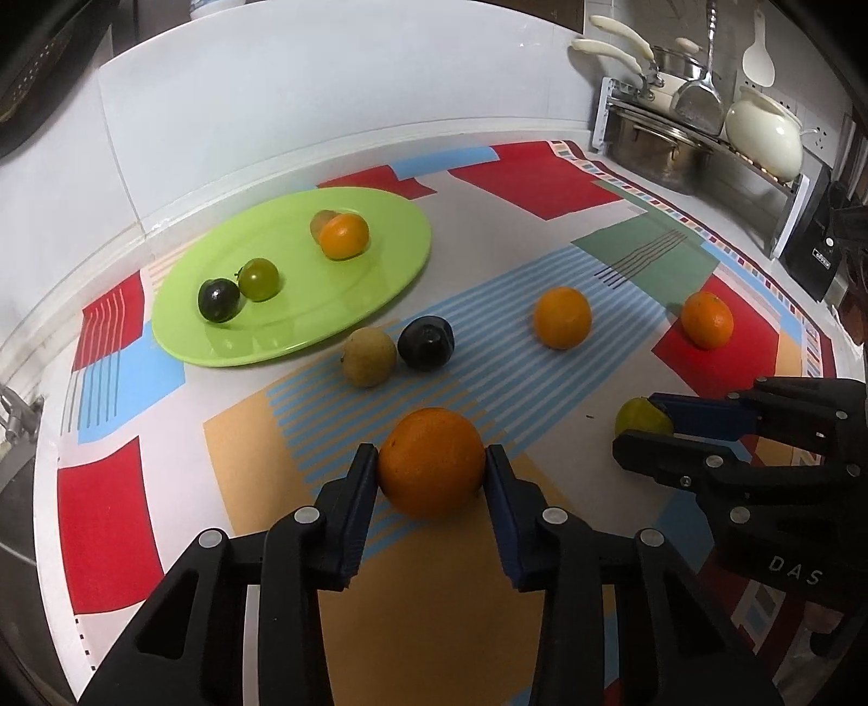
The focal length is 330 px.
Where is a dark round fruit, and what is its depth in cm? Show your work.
Position in the image: (426, 344)
Edge pixels: (400, 357), (452, 331)
Size in the image = sqrt((452 - 400)^2 + (357 - 331)^2) = 58 px
Actual size: about 2.7 cm
Depth = focal length * actual size / size in the image = 330 * 2.7 / 58 = 15.4 cm
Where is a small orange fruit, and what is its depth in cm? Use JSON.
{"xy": [432, 456], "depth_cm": 10.0}
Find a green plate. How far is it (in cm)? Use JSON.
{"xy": [324, 295], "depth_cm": 19.7}
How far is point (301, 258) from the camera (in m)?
0.226
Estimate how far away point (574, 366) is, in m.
0.166
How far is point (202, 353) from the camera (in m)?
0.151
